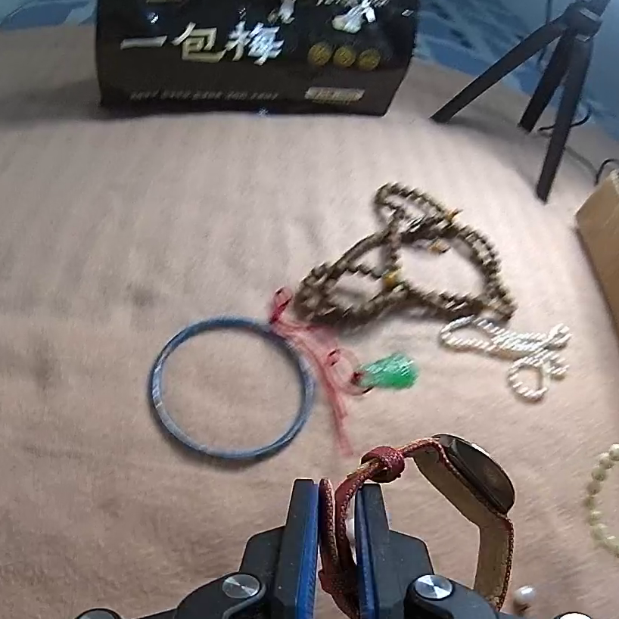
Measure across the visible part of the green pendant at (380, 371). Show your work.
Actual size: about 3.0 cm
Opposite edges: (360, 371), (418, 371)
Apparent size = 418 - 360 = 58 px
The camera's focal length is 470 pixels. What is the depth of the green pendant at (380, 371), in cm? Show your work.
Depth = focal length * actual size / apparent size = 470 * 3.0 / 58 = 24.3 cm
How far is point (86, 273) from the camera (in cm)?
21.1
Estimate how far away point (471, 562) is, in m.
0.191
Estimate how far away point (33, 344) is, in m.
0.187
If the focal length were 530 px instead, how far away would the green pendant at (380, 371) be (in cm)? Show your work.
Depth = focal length * actual size / apparent size = 530 * 3.0 / 58 = 27.4 cm
